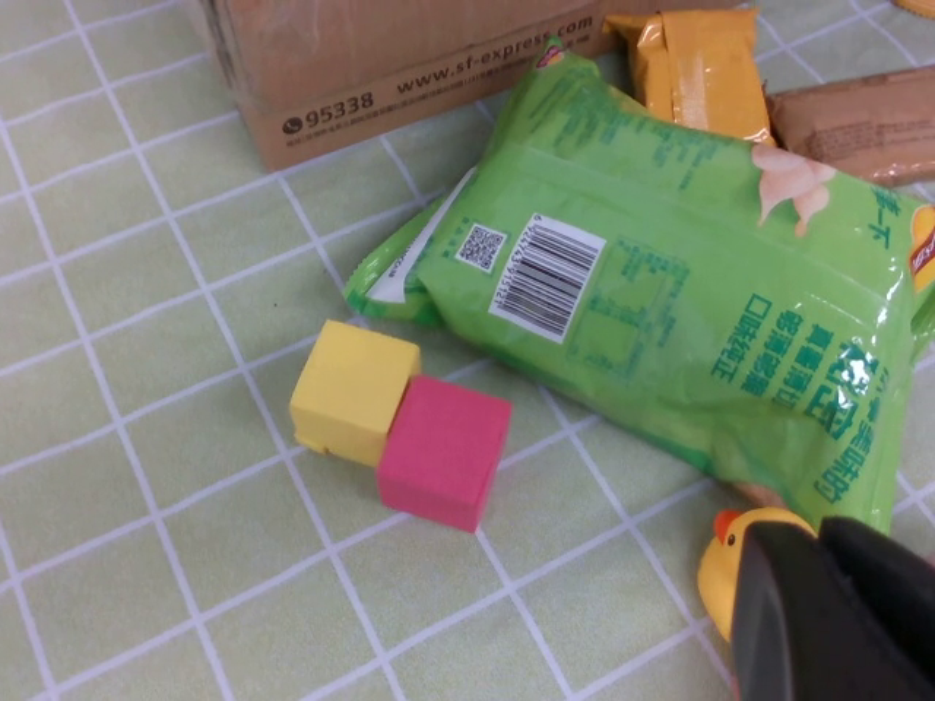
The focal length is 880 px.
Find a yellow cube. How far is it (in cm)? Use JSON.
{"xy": [358, 371], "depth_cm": 30.8}
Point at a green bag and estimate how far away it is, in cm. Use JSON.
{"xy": [722, 292], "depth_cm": 29.2}
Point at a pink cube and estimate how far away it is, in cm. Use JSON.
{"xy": [446, 441], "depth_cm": 29.5}
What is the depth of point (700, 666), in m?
0.30
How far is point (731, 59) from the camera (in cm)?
39.2
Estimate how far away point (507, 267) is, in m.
0.31
